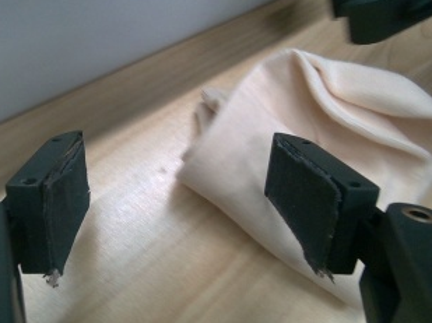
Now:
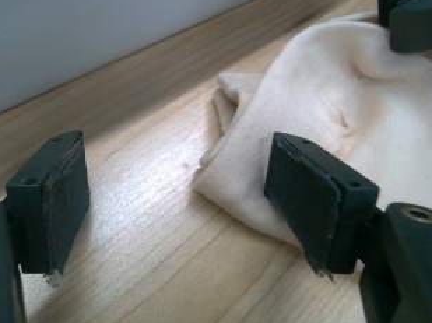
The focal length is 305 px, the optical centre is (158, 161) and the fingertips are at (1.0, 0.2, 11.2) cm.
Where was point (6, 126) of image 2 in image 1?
[6, 134]
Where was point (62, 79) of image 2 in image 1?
[55, 92]
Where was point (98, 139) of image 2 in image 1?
[87, 146]
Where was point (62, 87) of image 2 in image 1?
[55, 100]
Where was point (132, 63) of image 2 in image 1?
[119, 77]
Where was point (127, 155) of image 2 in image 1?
[112, 161]
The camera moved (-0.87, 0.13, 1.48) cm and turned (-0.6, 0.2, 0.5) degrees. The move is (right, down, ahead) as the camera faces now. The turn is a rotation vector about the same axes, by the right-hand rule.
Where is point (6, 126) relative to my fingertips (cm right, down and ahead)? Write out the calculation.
Match in image 1: (6, 134)
Lens distortion: small
With the camera's turn undone = (6, 134) rotated by (0.6, -0.2, -0.5) degrees = (4, 132)
Parallax in y = 132 − 126 = 6 px, too small to triangulate
Depth by eye ≈ 12.0 cm
Right of the camera = (x − centre x) × depth ÷ focal length = (6 − 158) × 12.0 ÷ 305 = -6.0 cm
Down from the camera = (y − centre y) × depth ÷ focal length = (126 − 161) × 12.0 ÷ 305 = -1.4 cm
Offset = (right, down, depth) − fingertips = (-6.0, -1.4, 12.0) − (1.0, 0.2, 11.2) = (-7.0, -1.6, 0.8) cm
Would closing now pinch that exact spot? no
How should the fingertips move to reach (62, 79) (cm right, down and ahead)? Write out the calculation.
Match in image 1: (55, 92)
Lens distortion: small, but the point shifts too little to triangulate reliably
Depth by eye ≈ 12.5 cm
Right of the camera = (x − centre x) × depth ÷ focal length = (62 − 158) × 12.5 ÷ 305 = -3.9 cm
Down from the camera = (y − centre y) × depth ÷ focal length = (79 − 161) × 12.5 ÷ 305 = -3.4 cm
Offset = (right, down, depth) − fingertips = (-3.9, -3.4, 12.5) − (1.0, 0.2, 11.2) = (-4.9, -3.6, 1.3) cm
Would closing now pinch that exact spot? no
